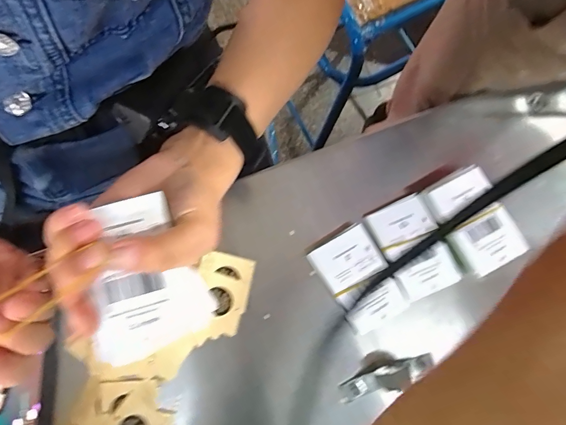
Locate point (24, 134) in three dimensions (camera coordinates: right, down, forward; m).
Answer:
(-0.181, -0.054, 0.236)

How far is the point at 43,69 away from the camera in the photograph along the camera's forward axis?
0.199 meters

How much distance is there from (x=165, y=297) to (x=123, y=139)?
0.185m

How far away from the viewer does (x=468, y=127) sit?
0.372 metres

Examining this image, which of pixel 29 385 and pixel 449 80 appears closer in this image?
pixel 29 385

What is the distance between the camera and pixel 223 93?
25.3cm

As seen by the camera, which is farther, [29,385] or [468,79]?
[468,79]

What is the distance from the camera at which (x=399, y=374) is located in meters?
0.299

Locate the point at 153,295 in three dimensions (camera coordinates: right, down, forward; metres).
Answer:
(-0.067, 0.043, 0.181)

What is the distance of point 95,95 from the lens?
23.3cm

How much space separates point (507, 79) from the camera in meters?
0.361

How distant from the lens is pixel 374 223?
328 mm

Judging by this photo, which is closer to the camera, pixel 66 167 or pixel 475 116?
pixel 66 167

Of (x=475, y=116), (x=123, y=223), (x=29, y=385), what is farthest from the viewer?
(x=475, y=116)

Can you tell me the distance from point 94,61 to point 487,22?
1.009 ft

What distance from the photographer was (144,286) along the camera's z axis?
18.1 centimetres

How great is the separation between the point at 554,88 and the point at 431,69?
0.109m

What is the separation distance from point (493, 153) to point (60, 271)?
1.183ft

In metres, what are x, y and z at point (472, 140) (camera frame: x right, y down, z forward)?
(0.171, -0.066, 0.372)

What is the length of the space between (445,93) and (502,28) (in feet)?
0.306

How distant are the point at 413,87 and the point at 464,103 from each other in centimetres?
12.1

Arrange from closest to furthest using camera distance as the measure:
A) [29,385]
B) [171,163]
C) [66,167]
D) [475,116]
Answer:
[171,163], [29,385], [66,167], [475,116]

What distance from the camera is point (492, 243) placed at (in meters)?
0.325
